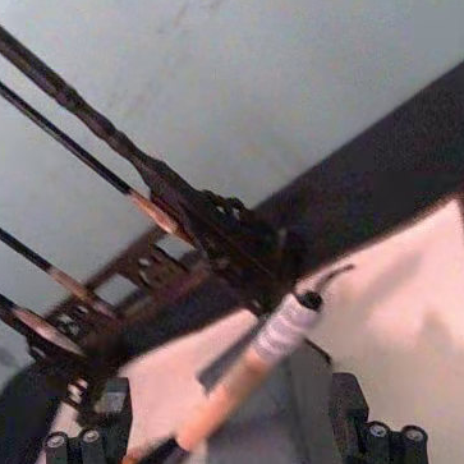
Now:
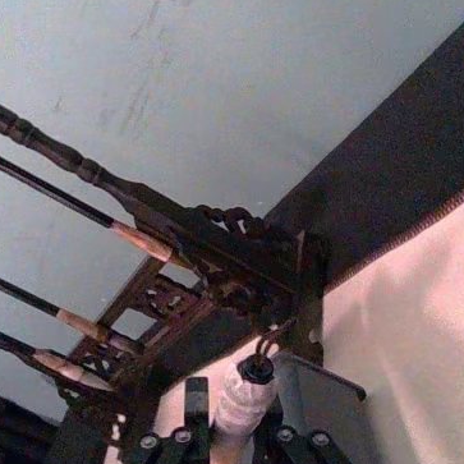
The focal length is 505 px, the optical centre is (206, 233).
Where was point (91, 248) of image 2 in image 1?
[69, 223]
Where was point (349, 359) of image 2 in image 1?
[317, 335]
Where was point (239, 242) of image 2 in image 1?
[234, 226]
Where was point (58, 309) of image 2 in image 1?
[50, 267]
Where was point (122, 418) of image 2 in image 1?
[83, 383]
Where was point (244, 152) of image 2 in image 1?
[235, 154]
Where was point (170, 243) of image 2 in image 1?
[177, 218]
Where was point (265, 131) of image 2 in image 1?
[258, 138]
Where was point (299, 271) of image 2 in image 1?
[279, 260]
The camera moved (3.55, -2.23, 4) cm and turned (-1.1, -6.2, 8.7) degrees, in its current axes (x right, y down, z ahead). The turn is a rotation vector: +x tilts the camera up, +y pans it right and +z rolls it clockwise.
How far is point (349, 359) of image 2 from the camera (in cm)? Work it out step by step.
Match in image 1: (317, 335)
Lens distortion: small
With the camera's turn undone = (317, 335) rotated by (1.1, 6.2, -8.7) degrees = (389, 305)
Parallax in y = 305 - 359 = -54 px
Pixels from centre = 305 - 233 = 72 px
Depth = (focal length * move down - pixels from centre * move ahead) / parallax = (505 * (-2.23) - 72 * 4) / (-54) = (-1126.15 - 288) / (-54) = -1414.15 / (-54) = 26.2 cm
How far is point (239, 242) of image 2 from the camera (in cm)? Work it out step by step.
Match in image 1: (234, 226)
Lens distortion: small
With the camera's turn undone = (234, 226) rotated by (1.1, 6.2, -8.7) degrees = (287, 208)
Parallax in x = 287 - 239 = 48 px
Pixels from centre = 287 - 206 = 81 px
Depth = (focal length * move right - pixels from centre * move ahead) / parallax = (505 * 3.55 - 81 * 4) / 48 = (1792.75 - 324) / 48 = 1468.75 / 48 = 30.6 cm
